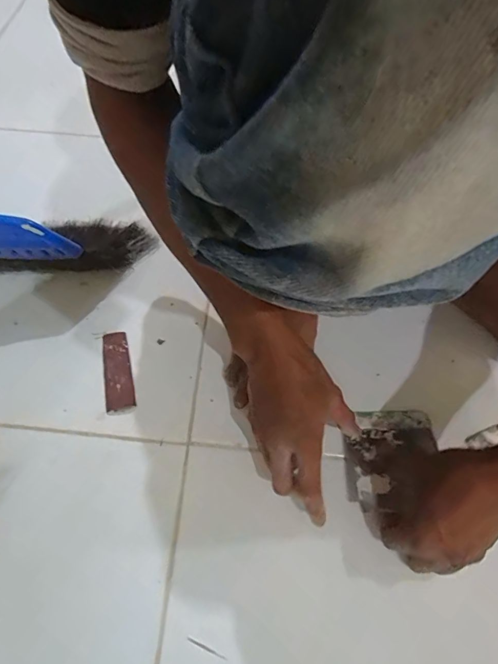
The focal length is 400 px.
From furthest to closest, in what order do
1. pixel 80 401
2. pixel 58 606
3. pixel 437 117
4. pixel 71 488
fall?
pixel 80 401
pixel 71 488
pixel 58 606
pixel 437 117

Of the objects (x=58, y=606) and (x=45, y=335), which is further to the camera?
(x=45, y=335)

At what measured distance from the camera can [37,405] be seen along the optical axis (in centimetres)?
45.1

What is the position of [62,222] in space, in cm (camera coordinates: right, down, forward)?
(-27.4, -16.0, 57.8)

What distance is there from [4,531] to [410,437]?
437mm

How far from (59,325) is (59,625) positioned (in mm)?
323

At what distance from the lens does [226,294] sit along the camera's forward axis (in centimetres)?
37.1

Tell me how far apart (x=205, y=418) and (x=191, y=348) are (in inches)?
3.66

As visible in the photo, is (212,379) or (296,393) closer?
(296,393)

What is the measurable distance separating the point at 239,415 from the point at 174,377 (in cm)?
9.1

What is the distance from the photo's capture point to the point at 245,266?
0.429 feet

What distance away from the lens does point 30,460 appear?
41.9 cm

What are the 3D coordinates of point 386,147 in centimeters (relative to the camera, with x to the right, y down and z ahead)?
(2.7, -3.6, 8.1)

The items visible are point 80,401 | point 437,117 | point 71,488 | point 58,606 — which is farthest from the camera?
point 80,401

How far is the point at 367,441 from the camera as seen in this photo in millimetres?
446

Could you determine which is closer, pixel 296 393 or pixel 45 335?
pixel 296 393

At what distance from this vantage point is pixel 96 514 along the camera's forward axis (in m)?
0.396

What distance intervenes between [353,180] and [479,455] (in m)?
0.319

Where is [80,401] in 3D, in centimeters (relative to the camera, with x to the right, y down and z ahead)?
(-19.8, 8.2, 45.4)

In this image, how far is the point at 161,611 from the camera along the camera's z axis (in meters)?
0.360

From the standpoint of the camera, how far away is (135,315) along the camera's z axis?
20.09 inches

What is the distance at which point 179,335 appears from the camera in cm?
50.3
